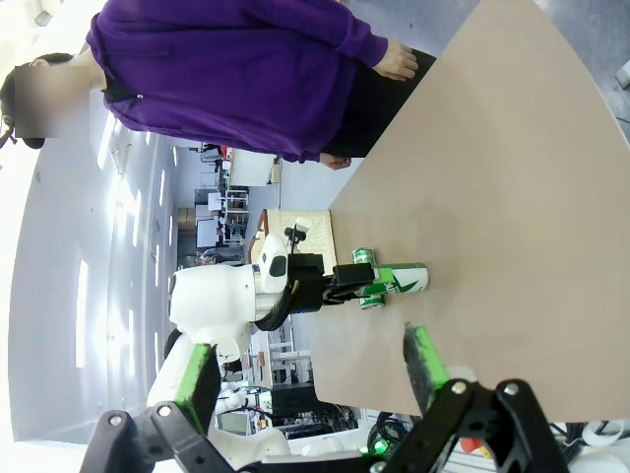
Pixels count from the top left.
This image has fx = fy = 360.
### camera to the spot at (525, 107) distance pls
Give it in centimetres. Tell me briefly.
The distance between the lens and the spot at (525, 107) is 35.5 centimetres.

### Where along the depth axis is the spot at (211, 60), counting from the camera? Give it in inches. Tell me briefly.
The camera sees the spot at (211, 60) at a depth of 23.9 inches.

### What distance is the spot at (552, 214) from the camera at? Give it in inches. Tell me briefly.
The spot at (552, 214) appears at a camera distance of 13.0 inches.

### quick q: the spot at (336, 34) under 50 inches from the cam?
Yes

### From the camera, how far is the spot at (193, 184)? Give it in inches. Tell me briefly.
The spot at (193, 184) lies at roughly 188.8 inches from the camera.

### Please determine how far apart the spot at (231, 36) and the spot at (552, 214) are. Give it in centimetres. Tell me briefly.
As the crow flies, the spot at (231, 36) to the spot at (552, 214) is 60.3 centimetres.

